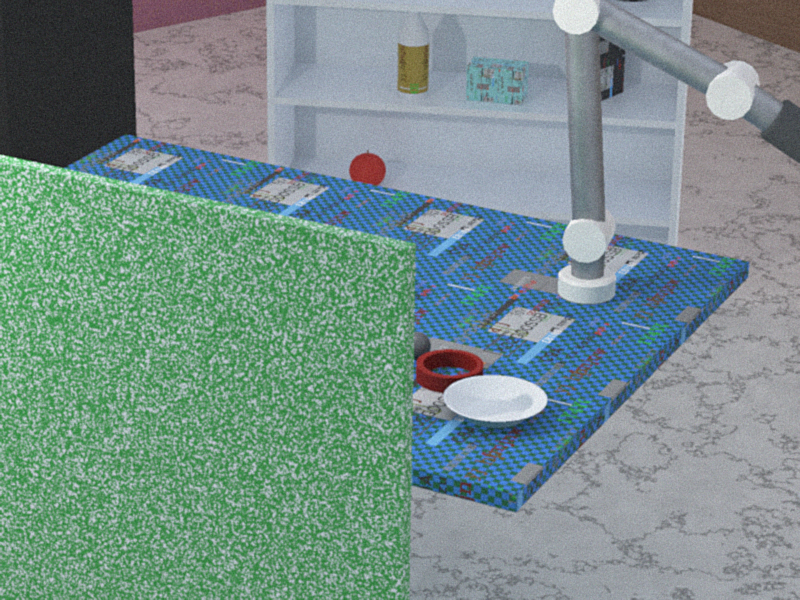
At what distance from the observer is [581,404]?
3.44m

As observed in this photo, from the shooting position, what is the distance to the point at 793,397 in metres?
4.97

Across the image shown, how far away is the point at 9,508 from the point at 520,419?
2.270ft

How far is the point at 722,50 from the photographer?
6.97 metres

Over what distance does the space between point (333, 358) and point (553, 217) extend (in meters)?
2.45

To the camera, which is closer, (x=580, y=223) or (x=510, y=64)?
(x=580, y=223)

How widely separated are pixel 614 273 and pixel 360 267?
1.08 m

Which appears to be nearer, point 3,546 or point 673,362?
point 3,546

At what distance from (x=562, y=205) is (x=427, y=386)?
6.061 ft

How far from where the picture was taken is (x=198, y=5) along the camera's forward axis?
23.421 ft

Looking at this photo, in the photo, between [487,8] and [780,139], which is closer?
[780,139]

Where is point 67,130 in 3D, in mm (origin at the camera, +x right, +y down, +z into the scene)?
(-627, -320, 4685)

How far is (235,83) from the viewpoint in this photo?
21.830ft

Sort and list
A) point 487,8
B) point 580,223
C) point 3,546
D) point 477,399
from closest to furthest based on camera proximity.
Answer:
1. point 3,546
2. point 477,399
3. point 580,223
4. point 487,8

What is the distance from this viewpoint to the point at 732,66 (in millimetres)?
3561

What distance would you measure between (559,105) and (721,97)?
165.9cm

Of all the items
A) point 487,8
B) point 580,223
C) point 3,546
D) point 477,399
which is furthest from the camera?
point 487,8

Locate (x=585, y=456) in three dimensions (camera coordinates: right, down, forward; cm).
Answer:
(35.2, 29.7, 472.1)

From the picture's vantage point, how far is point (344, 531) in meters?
2.91

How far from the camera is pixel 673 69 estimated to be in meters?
3.56

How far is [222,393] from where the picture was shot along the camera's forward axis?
2.92 meters

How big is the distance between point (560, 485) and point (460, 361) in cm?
113.4

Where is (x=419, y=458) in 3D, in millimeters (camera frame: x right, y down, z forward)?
(26, 209, 3282)
